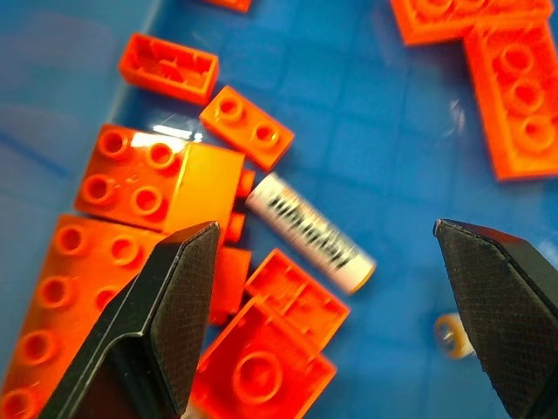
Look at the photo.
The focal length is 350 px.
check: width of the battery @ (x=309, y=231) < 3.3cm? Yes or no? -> Yes.
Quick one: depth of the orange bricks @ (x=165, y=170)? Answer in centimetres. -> 11.2cm.
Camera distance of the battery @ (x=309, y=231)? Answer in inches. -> 4.6in.
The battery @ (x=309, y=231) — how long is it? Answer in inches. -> 1.9in.
